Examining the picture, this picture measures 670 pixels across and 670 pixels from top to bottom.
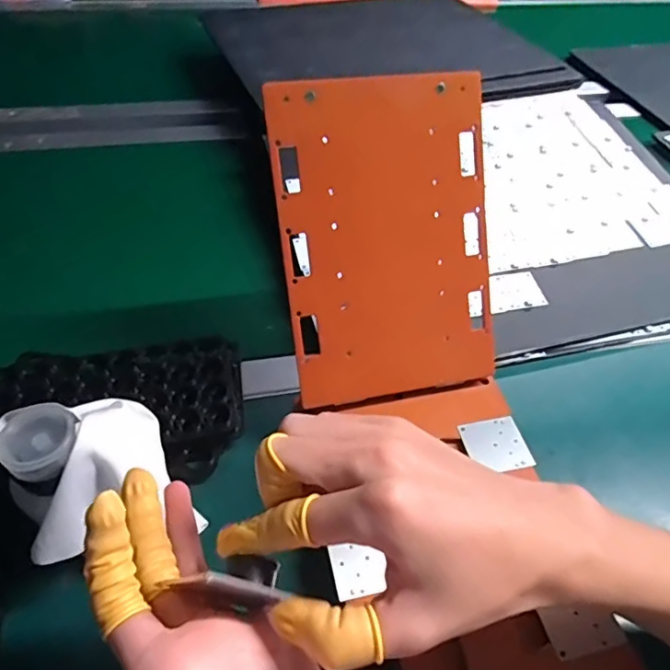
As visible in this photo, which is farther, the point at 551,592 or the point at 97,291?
the point at 97,291

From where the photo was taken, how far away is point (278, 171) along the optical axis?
363mm

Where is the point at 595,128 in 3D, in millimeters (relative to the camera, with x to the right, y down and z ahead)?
(341, -270, 687)

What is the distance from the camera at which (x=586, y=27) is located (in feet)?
4.338

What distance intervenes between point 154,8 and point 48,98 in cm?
27.9

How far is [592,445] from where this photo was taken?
1.495ft

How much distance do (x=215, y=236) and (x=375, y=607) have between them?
64.9 cm

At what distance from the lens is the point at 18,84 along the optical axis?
3.350ft

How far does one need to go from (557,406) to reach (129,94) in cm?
102.2

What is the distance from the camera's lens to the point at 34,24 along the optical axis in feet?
3.229

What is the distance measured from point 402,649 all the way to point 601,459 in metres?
0.323

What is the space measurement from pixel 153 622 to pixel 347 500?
8.9cm

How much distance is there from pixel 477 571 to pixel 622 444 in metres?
0.317

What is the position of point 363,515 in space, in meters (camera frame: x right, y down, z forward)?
(0.010, 0.067, 0.196)

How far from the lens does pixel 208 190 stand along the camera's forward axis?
0.744 metres

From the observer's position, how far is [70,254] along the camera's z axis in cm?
75.7

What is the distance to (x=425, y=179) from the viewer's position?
392 millimetres

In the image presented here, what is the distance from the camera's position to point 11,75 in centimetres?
101.2

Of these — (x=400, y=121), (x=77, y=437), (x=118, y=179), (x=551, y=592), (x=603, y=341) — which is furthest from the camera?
(x=118, y=179)

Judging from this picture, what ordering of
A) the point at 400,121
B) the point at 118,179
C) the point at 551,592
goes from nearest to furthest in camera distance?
the point at 551,592, the point at 400,121, the point at 118,179

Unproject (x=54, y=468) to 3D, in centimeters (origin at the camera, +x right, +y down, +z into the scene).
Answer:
(-15.9, 7.6, 29.9)

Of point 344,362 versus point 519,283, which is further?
point 519,283

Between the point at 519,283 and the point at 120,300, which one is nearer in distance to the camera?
the point at 519,283
